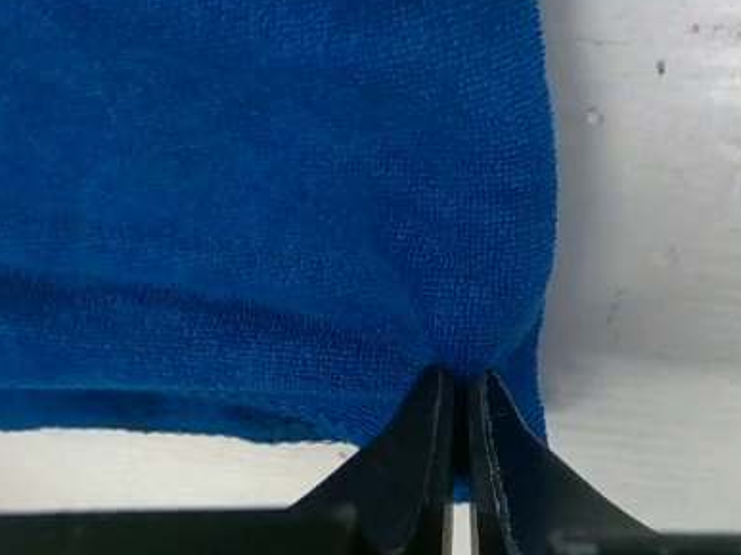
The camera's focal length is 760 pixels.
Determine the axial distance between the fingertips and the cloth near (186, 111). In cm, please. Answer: 3.1 cm
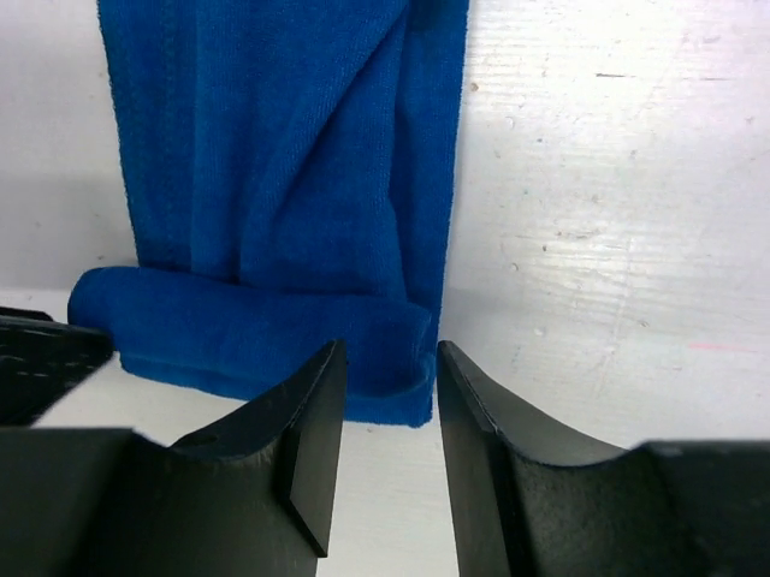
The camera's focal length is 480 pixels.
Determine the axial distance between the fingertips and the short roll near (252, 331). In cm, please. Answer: 2.5 cm
